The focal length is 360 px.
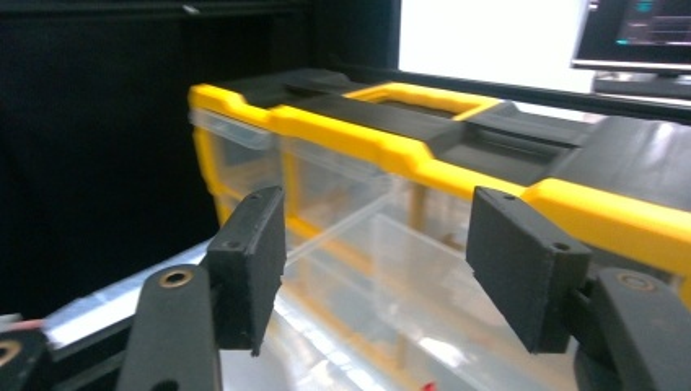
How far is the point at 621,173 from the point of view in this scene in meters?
0.162

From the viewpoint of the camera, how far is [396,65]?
60.01 inches

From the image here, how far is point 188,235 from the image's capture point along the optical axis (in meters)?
1.374

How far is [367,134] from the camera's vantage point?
215 millimetres

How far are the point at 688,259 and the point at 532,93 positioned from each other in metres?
0.920

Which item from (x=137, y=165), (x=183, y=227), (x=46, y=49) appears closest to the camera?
(x=46, y=49)

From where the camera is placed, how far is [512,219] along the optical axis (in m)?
0.084

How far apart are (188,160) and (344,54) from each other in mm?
723

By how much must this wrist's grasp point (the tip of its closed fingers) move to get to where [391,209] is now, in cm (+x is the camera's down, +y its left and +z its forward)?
(0.2, -1.8, 9.1)

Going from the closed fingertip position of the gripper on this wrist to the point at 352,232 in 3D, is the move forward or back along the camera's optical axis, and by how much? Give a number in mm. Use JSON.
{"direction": "forward", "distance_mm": 71}

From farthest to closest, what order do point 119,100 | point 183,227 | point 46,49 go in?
point 183,227
point 119,100
point 46,49

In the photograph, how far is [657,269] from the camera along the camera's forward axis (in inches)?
5.29

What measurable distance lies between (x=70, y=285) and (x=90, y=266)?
0.080 m

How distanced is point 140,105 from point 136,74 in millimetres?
93

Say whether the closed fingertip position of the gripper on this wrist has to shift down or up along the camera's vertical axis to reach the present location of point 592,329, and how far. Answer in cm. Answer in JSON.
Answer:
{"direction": "down", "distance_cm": 1.8}

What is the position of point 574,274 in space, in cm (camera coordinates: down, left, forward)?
(1.6, -4.6, 7.1)

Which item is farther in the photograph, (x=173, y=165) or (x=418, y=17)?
(x=418, y=17)

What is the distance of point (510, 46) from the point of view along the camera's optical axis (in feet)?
4.298

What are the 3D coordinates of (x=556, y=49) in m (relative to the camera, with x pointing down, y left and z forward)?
(-0.511, -0.743, 1.235)

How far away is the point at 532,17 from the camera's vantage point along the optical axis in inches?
48.59

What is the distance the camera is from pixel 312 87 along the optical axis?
1.120 feet

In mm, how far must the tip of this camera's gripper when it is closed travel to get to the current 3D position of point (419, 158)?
91

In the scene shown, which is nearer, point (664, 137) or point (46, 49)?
point (664, 137)

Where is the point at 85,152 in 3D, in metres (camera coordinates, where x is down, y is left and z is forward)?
(-0.127, 0.773, 1.047)

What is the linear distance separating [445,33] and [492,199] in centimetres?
152.5

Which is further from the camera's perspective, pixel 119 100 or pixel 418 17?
pixel 418 17

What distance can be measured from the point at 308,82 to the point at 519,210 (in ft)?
1.014
